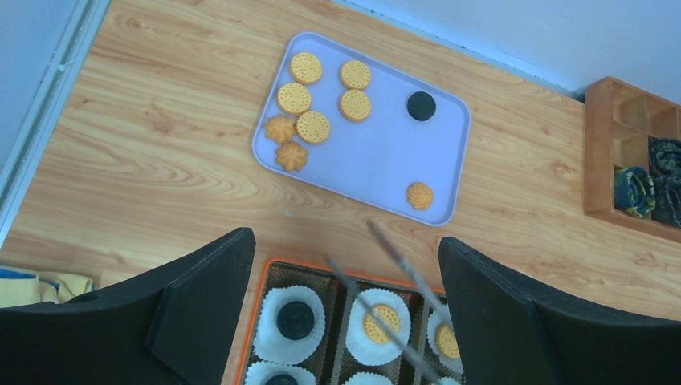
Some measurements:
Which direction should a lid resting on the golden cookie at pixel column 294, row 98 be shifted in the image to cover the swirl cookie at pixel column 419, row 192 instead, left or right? right
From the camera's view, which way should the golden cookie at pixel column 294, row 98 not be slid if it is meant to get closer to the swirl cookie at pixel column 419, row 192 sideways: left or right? left
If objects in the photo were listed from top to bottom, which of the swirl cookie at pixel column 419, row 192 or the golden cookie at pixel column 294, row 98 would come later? the swirl cookie
